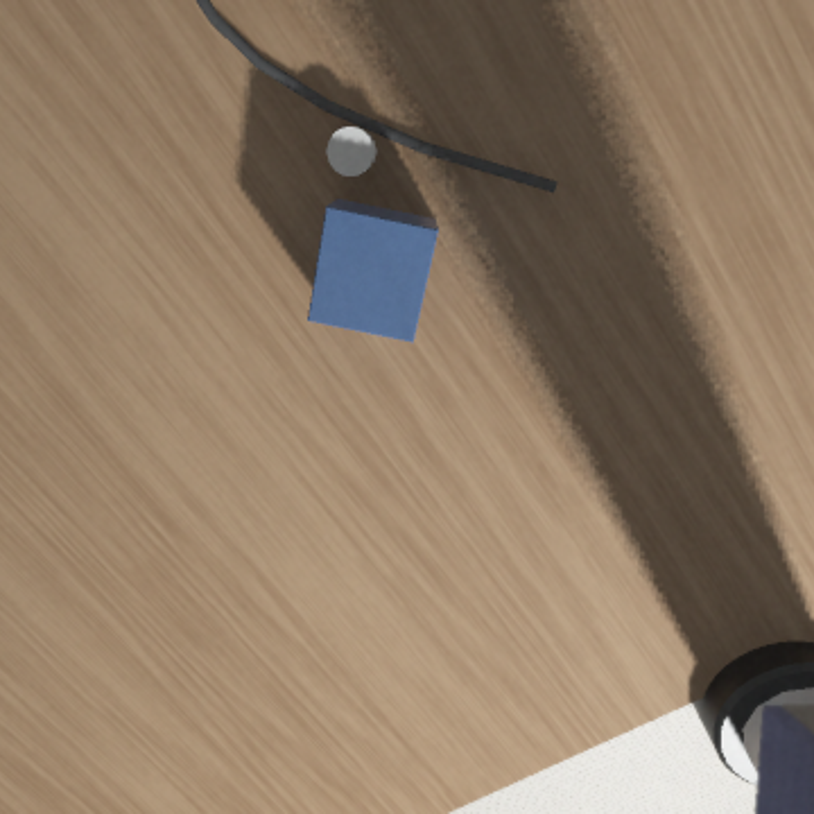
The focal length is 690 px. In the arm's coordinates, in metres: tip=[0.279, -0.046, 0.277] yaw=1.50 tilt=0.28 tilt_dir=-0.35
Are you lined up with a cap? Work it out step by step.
Cap: at (351, 150)
Going straight down, the gripper lands at: (394, 329)
Error right in the picture ≈ -0.021 m
Error up in the picture ≈ 0.070 m
Picture right, in the arm's axes = (cos(yaw), sin(yaw)) = (cos(1.50), sin(1.50)) = (0.071, 0.997)
Picture up, in the arm's axes = (-sin(yaw), cos(yaw)) = (-0.997, 0.071)
Move = error right × picture right + error up × picture up = -0.021 × (0.071, 0.997) + 0.070 × (-0.997, 0.071) = (-0.071, -0.016) m
Goal = tip + move = (0.279, -0.046) + (-0.071, -0.016) = (0.208, -0.062) m
Length of the move = √((-0.071)² + (-0.016)²) = 0.073 m
Lined up (within 0.02 m)? 0.073 ≥ 0.02, so no
